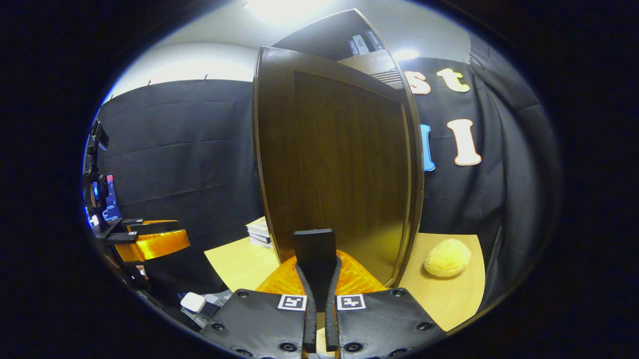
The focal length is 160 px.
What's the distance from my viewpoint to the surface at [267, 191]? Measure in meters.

Around 0.134 m

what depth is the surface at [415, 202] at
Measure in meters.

Around 0.291 m

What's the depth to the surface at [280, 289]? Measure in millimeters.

Around 77 mm

